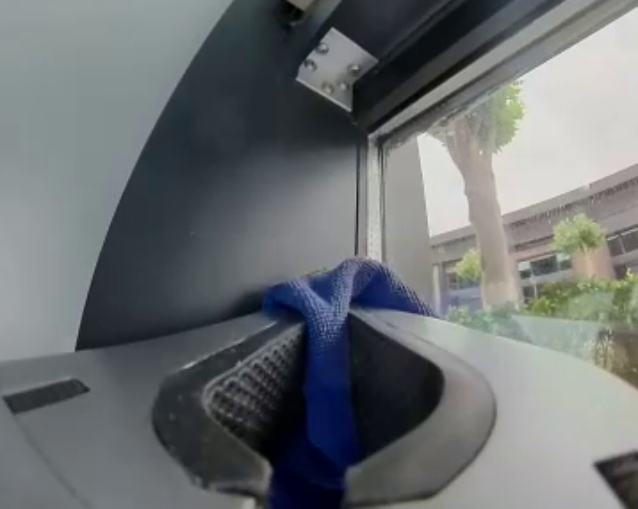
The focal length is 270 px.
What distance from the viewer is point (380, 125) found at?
6.09 inches

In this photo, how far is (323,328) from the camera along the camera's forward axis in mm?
101

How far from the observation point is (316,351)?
4.07 inches

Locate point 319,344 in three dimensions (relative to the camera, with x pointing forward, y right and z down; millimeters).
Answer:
(102, 0, 33)

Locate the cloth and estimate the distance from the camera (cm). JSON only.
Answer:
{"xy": [319, 395], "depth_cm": 10.9}

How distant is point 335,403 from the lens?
0.361ft

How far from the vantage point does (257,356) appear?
78 mm

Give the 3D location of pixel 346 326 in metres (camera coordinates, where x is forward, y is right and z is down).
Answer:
(0.105, 0.010, 0.028)

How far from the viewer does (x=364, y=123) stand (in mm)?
150

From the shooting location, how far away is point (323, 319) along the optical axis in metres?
0.101

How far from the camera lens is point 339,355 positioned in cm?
10.5

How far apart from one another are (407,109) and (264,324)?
137 mm
